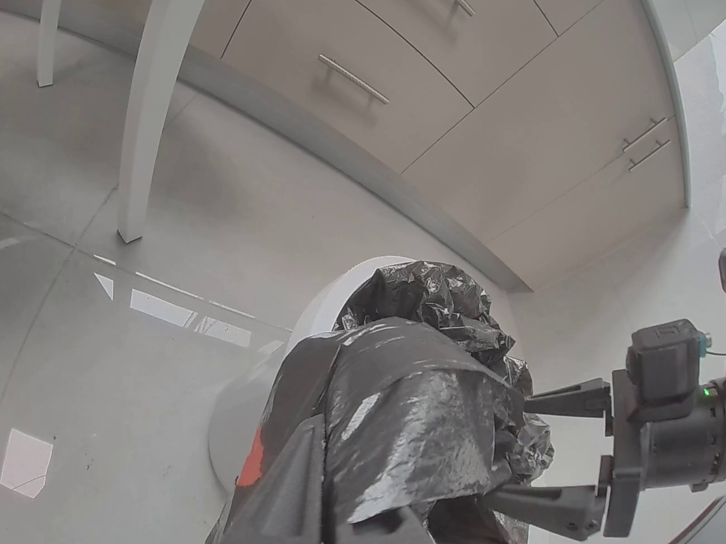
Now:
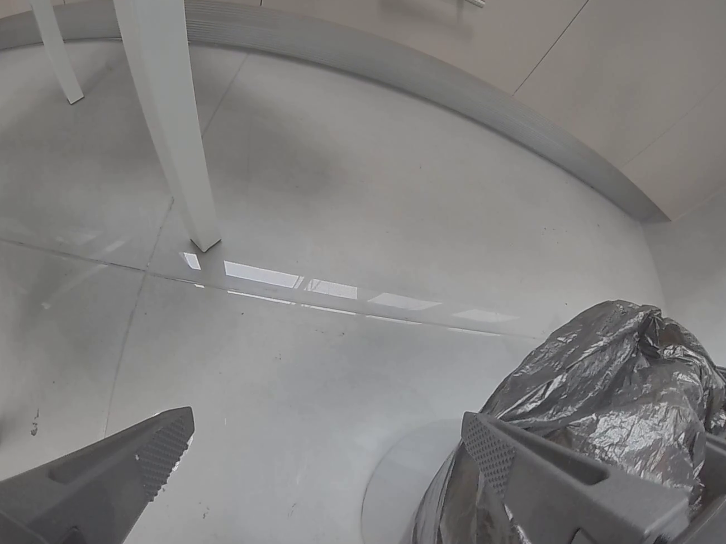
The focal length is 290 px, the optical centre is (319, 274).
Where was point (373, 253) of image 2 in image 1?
[261, 274]
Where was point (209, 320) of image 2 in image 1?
[120, 298]
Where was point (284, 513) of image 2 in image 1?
[160, 474]
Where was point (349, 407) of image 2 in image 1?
[225, 389]
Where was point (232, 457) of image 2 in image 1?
[120, 416]
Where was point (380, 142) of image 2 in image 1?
[286, 192]
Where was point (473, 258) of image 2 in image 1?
hidden
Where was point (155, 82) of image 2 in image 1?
[144, 110]
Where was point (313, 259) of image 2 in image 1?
[213, 269]
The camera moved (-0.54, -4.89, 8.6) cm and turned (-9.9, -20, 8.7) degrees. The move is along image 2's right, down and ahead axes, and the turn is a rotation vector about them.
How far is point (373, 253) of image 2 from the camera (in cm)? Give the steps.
Match in image 1: (261, 274)
Lens distortion: small
With the camera's turn undone = (261, 274) rotated by (9.9, 20, -8.7) degrees = (360, 224)
Shift in y = 224 - 253 = -29 px
Pixels from centre = 224 - 274 = -50 px
Depth = (focal length · move down - pixels from centre · move ahead) / shift = (290 · (-4.89) - (-50) · 8.6) / (-29) = (-1418.1 - (-430)) / (-29) = -988.1 / (-29) = 34.1 cm
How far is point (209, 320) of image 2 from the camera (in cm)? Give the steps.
Match in image 1: (120, 298)
Lens distortion: too large to triangulate
Depth ≈ 27.9 cm
